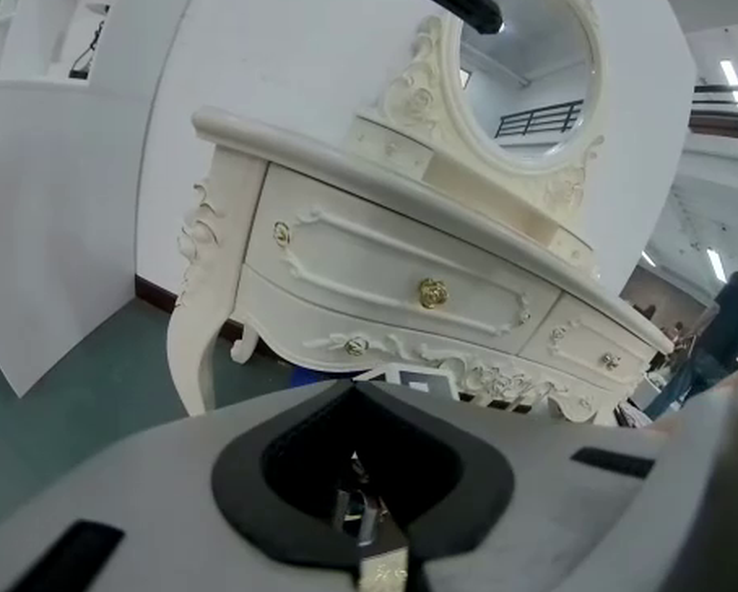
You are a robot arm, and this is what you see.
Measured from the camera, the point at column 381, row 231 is 219 mm away.
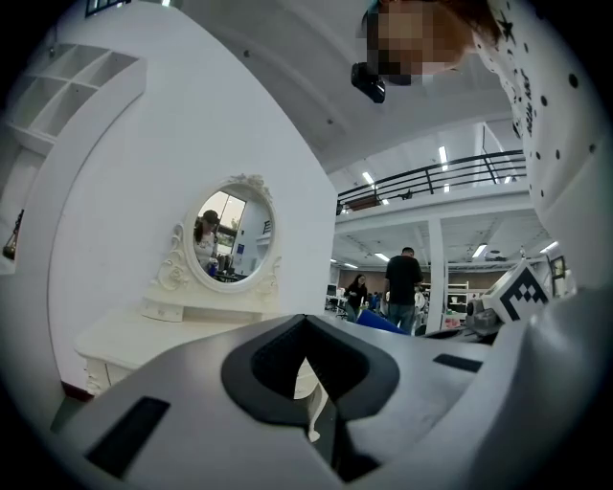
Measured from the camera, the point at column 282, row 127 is 1043 mm away.
